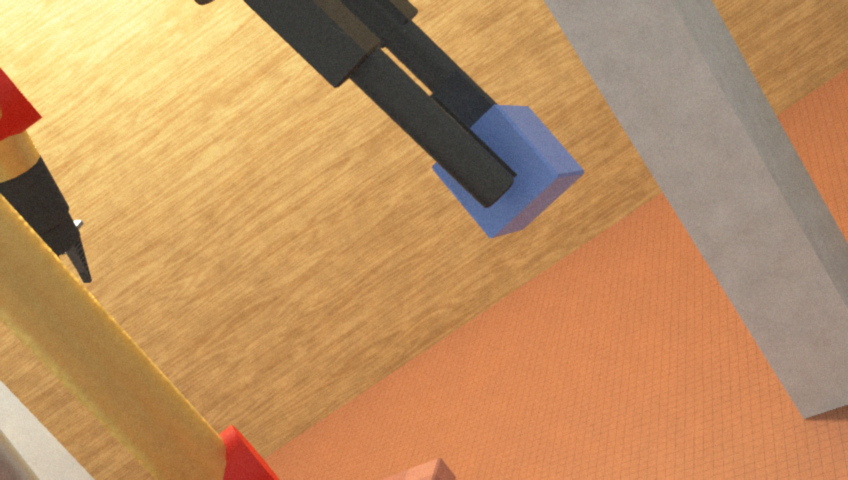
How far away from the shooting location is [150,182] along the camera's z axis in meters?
3.25

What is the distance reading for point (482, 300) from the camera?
11.460ft

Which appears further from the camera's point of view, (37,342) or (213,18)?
(213,18)

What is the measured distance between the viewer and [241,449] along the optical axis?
956 mm

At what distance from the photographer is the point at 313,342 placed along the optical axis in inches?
136.77

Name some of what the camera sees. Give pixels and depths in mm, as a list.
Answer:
- block [529,163]: 393 mm

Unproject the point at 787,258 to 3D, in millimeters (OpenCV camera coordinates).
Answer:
(688, 35, 1991)

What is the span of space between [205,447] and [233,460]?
0.103ft

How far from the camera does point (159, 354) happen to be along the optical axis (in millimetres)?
3428

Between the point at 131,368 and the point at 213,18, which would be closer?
the point at 131,368

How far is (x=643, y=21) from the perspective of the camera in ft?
5.97

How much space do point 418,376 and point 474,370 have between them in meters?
0.26

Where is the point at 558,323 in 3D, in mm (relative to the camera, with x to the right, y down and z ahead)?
(401, 249, 3133)

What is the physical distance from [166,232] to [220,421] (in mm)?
683

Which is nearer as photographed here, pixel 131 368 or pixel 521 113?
pixel 521 113

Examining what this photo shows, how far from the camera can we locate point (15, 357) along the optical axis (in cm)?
337.7

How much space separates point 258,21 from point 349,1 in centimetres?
279.4

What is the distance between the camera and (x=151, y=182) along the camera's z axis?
324.6 centimetres
